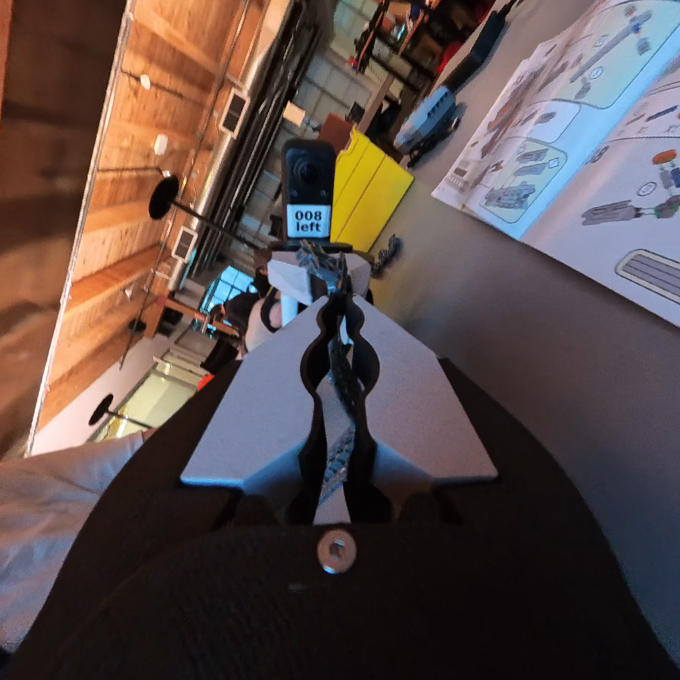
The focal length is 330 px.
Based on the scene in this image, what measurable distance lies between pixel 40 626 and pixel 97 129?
175.01 inches

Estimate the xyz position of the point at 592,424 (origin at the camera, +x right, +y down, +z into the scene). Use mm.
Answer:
(76, 25, 98)

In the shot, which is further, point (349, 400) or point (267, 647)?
point (349, 400)

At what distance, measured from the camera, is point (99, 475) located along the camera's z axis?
414mm

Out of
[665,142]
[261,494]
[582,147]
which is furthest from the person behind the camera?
[582,147]

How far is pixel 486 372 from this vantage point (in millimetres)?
148

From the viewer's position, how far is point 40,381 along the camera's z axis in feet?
13.005

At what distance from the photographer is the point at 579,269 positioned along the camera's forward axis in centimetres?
11.9

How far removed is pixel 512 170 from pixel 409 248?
156 mm

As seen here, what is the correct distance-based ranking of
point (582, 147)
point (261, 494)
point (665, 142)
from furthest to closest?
point (582, 147) → point (665, 142) → point (261, 494)

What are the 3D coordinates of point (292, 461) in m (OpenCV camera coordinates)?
(-0.010, 0.025, 0.070)

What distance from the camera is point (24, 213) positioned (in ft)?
9.604

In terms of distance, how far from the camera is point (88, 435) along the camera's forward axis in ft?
16.311

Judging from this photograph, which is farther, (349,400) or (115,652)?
(349,400)

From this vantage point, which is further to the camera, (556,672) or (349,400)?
(349,400)

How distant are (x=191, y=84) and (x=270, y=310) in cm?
616.6

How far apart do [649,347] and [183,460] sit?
0.125 meters

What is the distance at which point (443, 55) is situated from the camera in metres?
3.308

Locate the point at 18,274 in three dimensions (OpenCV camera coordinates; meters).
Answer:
(-3.127, -0.650, 3.192)

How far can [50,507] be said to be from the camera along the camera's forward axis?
0.372 meters

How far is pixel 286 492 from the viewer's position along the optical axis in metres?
0.073

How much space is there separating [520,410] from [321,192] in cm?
23.5

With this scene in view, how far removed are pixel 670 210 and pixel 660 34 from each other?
9.3cm
